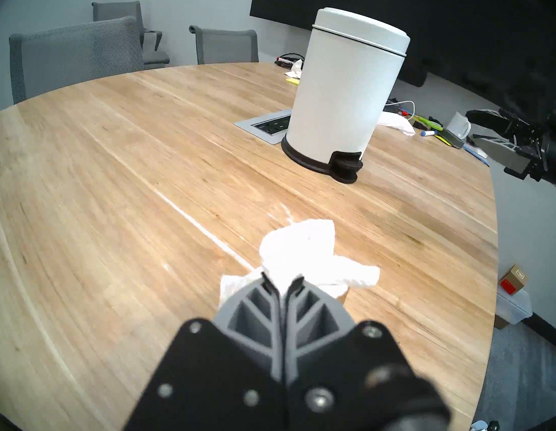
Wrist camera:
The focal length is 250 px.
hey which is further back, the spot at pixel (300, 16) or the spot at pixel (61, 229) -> The more distant is the spot at pixel (300, 16).
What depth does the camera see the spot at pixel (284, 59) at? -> 50 inches.
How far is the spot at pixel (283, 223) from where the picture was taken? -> Roughly 14 inches.
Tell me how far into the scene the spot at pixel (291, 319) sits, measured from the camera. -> Roughly 3 inches.
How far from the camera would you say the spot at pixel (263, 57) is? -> About 59 inches from the camera.
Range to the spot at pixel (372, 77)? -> 14 inches or so.
